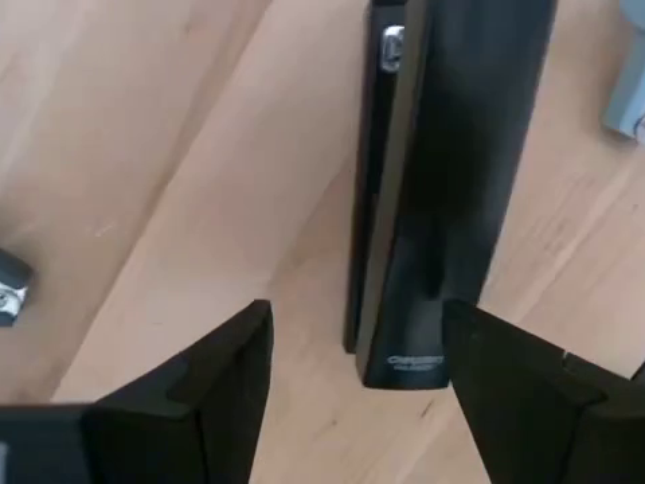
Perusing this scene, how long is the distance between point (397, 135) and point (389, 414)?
121 millimetres

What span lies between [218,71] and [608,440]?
0.137 meters

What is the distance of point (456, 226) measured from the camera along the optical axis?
0.105 m

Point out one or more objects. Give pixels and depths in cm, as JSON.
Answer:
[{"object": "black stapler", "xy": [452, 175], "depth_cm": 9.9}]

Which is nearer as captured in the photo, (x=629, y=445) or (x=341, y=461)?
(x=629, y=445)

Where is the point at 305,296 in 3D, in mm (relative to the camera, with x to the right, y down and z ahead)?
(-6, 20, 161)

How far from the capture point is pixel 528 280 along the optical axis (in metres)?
0.168

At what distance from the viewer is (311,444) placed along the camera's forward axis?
0.176m

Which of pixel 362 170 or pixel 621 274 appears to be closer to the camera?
pixel 362 170

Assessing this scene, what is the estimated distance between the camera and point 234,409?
0.073 m

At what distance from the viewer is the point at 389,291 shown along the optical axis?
0.370ft

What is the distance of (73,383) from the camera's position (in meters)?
0.161

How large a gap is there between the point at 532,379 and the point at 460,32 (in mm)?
66

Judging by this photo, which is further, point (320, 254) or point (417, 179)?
point (320, 254)

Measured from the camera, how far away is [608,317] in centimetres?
17.5

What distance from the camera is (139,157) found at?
145 mm

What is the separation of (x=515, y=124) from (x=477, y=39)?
0.066 ft

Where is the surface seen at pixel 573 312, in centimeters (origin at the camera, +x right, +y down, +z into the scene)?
(10.0, 2.8, 17.3)
